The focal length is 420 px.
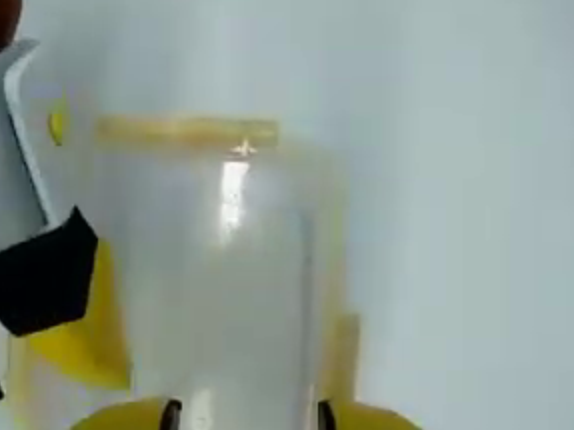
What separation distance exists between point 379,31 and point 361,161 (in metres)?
0.080

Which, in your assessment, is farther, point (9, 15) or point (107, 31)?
point (107, 31)

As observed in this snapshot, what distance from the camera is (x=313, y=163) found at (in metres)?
0.212

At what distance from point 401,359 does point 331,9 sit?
19.6cm

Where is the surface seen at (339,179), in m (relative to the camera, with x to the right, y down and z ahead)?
(0.026, -0.018, 0.212)

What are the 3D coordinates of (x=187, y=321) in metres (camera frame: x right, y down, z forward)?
(-0.048, 0.052, 0.198)

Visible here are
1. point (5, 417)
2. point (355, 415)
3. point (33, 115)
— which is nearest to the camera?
point (33, 115)

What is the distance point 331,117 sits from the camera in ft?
0.707

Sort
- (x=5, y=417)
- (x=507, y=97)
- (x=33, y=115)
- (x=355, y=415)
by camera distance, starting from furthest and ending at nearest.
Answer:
(x=507, y=97)
(x=5, y=417)
(x=355, y=415)
(x=33, y=115)

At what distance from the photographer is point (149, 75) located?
0.210m

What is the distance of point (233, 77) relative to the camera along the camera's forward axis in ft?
0.702

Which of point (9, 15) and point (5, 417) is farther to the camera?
point (5, 417)

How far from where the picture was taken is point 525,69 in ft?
0.764

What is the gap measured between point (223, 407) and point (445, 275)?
13.2 centimetres

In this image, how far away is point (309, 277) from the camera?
0.205 meters

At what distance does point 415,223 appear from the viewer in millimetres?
213

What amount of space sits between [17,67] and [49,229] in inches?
1.22

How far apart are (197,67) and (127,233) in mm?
95

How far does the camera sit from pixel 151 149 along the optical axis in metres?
0.206

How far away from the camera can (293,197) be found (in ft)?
0.686

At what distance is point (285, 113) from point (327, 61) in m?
0.039

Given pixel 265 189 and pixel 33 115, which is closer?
pixel 33 115

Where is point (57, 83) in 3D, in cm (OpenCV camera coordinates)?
(-12.8, -7.6, 20.5)
